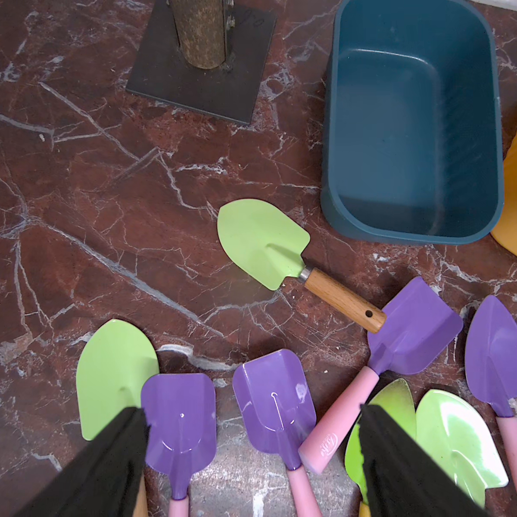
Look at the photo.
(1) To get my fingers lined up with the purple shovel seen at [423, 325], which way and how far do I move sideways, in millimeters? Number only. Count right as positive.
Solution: 178
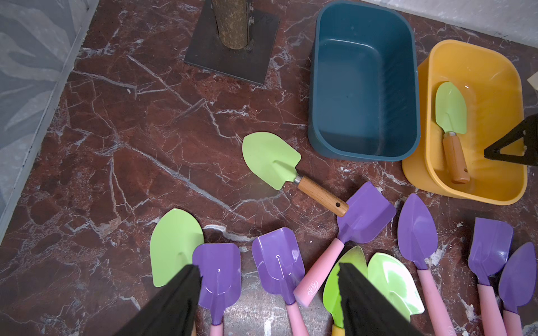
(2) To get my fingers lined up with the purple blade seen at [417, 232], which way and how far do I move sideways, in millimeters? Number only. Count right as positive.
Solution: 252
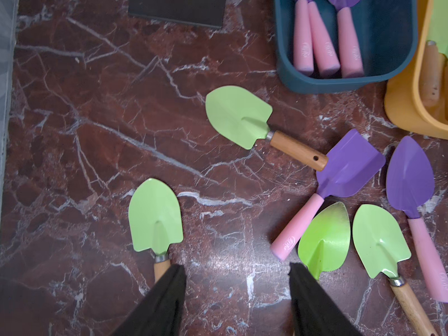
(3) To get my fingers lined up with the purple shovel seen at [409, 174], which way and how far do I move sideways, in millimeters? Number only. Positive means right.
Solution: 258
